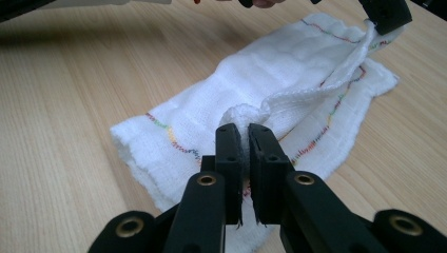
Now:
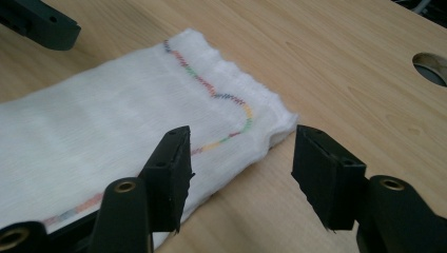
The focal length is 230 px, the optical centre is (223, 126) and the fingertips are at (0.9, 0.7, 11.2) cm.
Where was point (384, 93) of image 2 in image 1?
[439, 82]
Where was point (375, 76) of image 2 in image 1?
[432, 70]
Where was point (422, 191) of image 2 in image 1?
out of view
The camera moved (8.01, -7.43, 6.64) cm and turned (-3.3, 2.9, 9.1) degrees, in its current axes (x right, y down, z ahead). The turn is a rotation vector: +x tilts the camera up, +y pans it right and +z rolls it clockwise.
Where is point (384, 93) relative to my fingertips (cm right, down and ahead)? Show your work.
In image 1: (439, 82)
Lens distortion: small
Corrected for the turn = (439, 82) rotated by (3.3, -2.9, -9.1) degrees = (411, 38)
Parallax in y = 38 - 93 = -55 px
Pixels from centre = 38 - 126 = -88 px
Depth = (focal length * move down - pixels from centre * move ahead) / parallax = (230 * (-7.43) - (-88) * 6.64) / (-55) = (-1708.9 - (-584.32)) / (-55) = -1124.58 / (-55) = 20.4 cm
Right of the camera ~ 14.4 cm
Down from the camera ~ -3.0 cm
Offset = (right, down, depth) - fingertips = (14.4, -3.0, 20.4) - (0.9, 0.7, 11.2) = (13.5, -3.7, 9.2) cm
If I closed now, would that point be between the fingertips? no
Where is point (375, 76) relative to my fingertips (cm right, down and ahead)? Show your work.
In image 1: (432, 70)
Lens distortion: small
Corrected for the turn = (432, 70) rotated by (3.3, -2.9, -9.1) degrees = (403, 28)
Parallax in y = 28 - 76 = -48 px
Pixels from centre = 28 - 126 = -98 px
Depth = (focal length * move down - pixels from centre * move ahead) / parallax = (230 * (-7.43) - (-98) * 6.64) / (-48) = (-1708.9 - (-650.72)) / (-48) = -1058.18 / (-48) = 22.0 cm
Right of the camera ~ 14.7 cm
Down from the camera ~ -4.8 cm
Offset = (right, down, depth) - fingertips = (14.7, -4.8, 22.0) - (0.9, 0.7, 11.2) = (13.8, -5.5, 10.8) cm
If I closed now, would that point be between the fingertips? no
